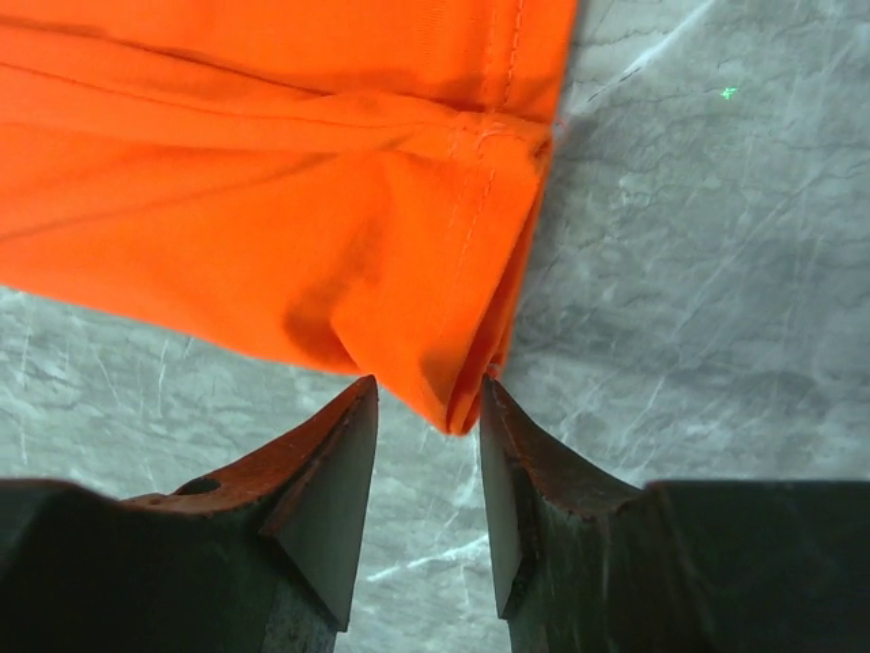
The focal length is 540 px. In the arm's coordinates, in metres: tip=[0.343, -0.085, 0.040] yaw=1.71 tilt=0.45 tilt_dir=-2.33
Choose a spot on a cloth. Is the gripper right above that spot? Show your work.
Cloth: at (276, 180)
Spot straight below the gripper: (435, 374)
Offset right in the picture ≈ -0.053 m
Offset up in the picture ≈ 0.049 m
Picture right, in the arm's axes = (cos(yaw), sin(yaw)) = (cos(1.71), sin(1.71)) = (-0.139, 0.990)
Picture up, in the arm's axes = (-sin(yaw), cos(yaw)) = (-0.990, -0.139)
Move = offset right · picture right + offset up · picture up = -0.053 · (-0.139, 0.990) + 0.049 · (-0.990, -0.139) = (-0.041, -0.059) m
New position = tip + move = (0.343, -0.085) + (-0.041, -0.059) = (0.302, -0.144) m
Distance to move = √((-0.041)² + (-0.059)²) = 0.072 m
Lined up (within 0.02 m)? 0.072 ≥ 0.02, so no
